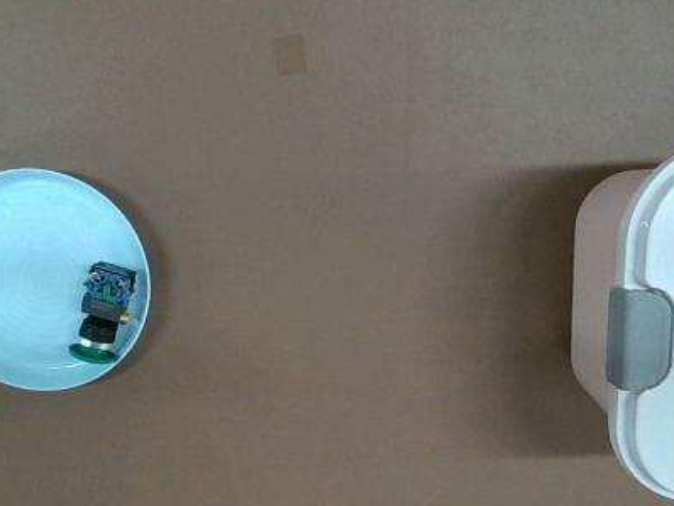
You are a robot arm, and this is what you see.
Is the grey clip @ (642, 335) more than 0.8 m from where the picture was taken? no
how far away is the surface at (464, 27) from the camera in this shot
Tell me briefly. The surface at (464, 27) sits about 0.529 m away.
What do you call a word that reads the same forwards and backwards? A palindrome
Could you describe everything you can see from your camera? I'm looking down at a plain brown surface. At the left is a light blue plate holding a small part with a green round end and a dark body, and at the right is a pale pink container with a white lid and a grey clip. Both the plate and the container are partly cut off by the edges of the view.
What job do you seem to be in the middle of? Possibly moving the small part
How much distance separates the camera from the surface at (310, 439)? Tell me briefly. Around 0.575 m.
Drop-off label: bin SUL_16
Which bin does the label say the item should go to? The label says it should go to bin SUL_16.
